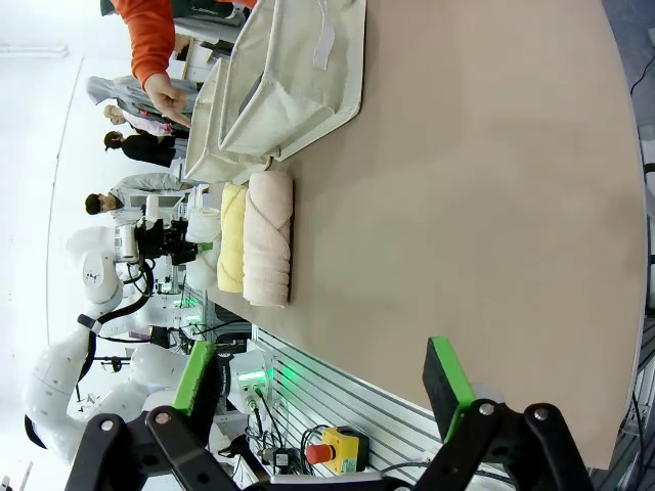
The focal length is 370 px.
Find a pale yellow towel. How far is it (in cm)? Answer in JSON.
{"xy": [232, 205], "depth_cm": 71.2}
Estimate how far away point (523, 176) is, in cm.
24.5
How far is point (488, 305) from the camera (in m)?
0.269
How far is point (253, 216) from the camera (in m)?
0.572
